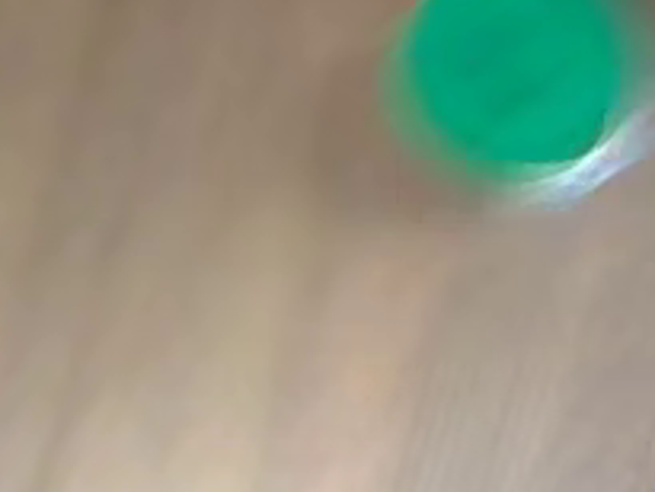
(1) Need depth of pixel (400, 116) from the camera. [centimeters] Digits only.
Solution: 42.2
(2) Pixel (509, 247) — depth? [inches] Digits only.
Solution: 15.8
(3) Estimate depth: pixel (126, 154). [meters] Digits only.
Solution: 0.466
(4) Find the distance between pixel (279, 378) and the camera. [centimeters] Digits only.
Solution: 43.1
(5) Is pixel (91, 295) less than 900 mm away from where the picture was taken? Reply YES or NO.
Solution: YES
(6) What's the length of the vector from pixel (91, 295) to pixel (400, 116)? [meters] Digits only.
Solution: 0.161
